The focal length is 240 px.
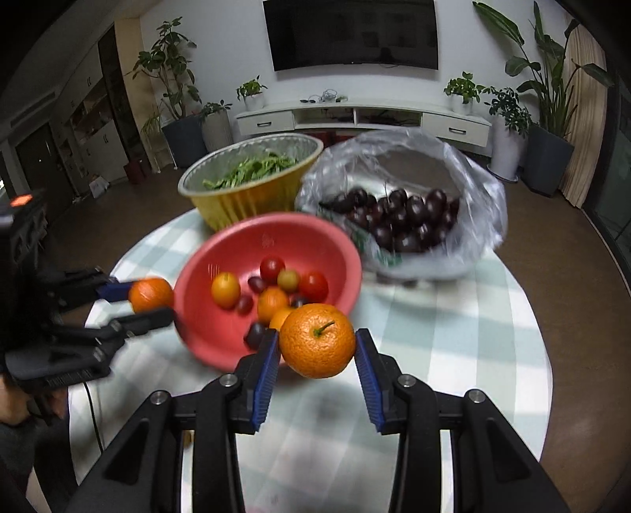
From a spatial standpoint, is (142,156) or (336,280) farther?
(142,156)

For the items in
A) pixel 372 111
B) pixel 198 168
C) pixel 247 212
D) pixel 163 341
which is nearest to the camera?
pixel 163 341

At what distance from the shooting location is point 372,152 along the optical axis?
28.7 cm

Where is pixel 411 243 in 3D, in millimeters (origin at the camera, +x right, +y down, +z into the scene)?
(106, -35, 252)

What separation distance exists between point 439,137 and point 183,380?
1858mm

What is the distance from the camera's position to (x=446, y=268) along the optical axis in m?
0.185

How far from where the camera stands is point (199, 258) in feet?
0.847

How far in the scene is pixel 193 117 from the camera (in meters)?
1.673

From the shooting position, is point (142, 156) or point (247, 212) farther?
point (142, 156)

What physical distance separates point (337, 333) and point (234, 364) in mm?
100

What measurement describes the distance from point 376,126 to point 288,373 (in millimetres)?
1788

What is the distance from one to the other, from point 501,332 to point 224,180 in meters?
0.498

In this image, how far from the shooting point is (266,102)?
1759 millimetres

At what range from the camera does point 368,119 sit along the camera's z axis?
1.578 meters

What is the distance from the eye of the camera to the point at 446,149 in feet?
0.635

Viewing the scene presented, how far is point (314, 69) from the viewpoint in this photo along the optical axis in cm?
145.8

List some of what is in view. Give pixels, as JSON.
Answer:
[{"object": "red bowl", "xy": [221, 347]}]

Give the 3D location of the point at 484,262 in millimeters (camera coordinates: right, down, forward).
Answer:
(235, -17, 277)
